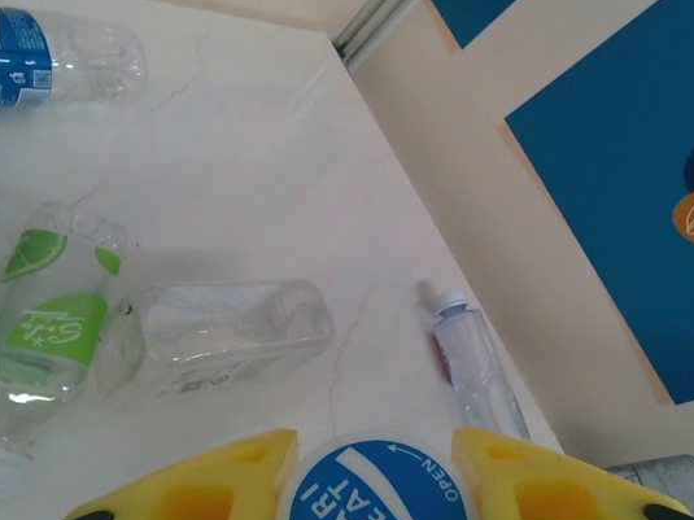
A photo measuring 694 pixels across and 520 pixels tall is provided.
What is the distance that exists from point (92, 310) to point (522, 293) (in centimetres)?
55.5

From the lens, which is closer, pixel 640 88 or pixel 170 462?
pixel 170 462

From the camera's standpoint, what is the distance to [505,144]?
66.9 cm

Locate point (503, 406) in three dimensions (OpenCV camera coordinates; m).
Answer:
(0.161, 0.150, 0.513)

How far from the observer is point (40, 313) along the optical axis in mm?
277

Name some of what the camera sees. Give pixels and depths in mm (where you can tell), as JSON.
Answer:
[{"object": "unlabelled clear bottle", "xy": [219, 332]}, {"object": "green-labelled bottle", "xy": [38, 326], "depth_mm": 273}, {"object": "small clear bottle", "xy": [472, 365]}, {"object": "table", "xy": [253, 177], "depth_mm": 506}]

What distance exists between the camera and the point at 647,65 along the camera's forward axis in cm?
54.8

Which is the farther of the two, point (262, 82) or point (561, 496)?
point (262, 82)

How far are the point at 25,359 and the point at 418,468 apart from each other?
0.257m

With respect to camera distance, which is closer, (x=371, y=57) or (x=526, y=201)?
(x=526, y=201)

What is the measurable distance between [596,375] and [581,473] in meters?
0.656

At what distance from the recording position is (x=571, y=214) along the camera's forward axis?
63.1 cm

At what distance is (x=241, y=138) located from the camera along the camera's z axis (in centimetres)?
52.1

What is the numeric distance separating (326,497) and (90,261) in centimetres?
27.9

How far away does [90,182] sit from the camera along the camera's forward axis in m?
0.395

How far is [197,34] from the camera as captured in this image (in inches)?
21.73

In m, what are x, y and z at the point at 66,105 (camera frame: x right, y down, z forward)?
(-0.222, -0.123, 0.413)

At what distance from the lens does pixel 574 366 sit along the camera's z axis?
0.667 m
